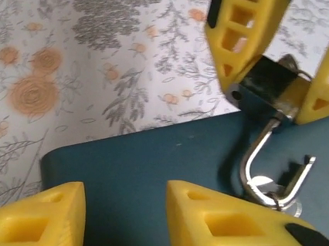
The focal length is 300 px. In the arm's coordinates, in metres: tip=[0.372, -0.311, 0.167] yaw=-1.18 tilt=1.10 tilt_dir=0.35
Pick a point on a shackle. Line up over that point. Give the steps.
Shackle: pixel (246, 168)
Going straight down, the gripper lands at: (121, 211)
Gap right in the image ~ 0.049 m
Gap up in the image ~ 0.014 m
Image right, in the arm's axes = (cos(yaw), sin(yaw)) = (cos(-1.18), sin(-1.18)) = (0.381, -0.925)
Image up, in the arm's axes = (-sin(yaw), cos(yaw)) = (0.925, 0.381)
Move = gap right * image right + gap up * image up = 0.049 * (0.381, -0.925) + 0.014 * (0.925, 0.381) = (0.032, -0.040) m
Goal = tip + move = (0.372, -0.311) + (0.032, -0.040) = (0.404, -0.351) m
Length of the move = sqrt(0.032**2 + (-0.040)**2) = 0.051 m
Lined up already (within 0.02 m)? 0.051 >= 0.02, so no
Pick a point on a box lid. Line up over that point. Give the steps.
Box lid: pixel (164, 161)
Going straight down, the gripper lands at: (121, 211)
Gap right in the image ~ 0.017 m
Gap up in the image ~ 0.019 m
Image right, in the arm's axes = (cos(yaw), sin(yaw)) = (cos(-1.18), sin(-1.18)) = (0.381, -0.925)
Image up, in the arm's axes = (-sin(yaw), cos(yaw)) = (0.925, 0.381)
Move = gap right * image right + gap up * image up = 0.017 * (0.381, -0.925) + 0.019 * (0.925, 0.381) = (0.024, -0.008) m
Goal = tip + move = (0.372, -0.311) + (0.024, -0.008) = (0.396, -0.319) m
Length of the move = sqrt(0.024**2 + (-0.008)**2) = 0.025 m
Lined up already (within 0.02 m)? 0.025 >= 0.02, so no
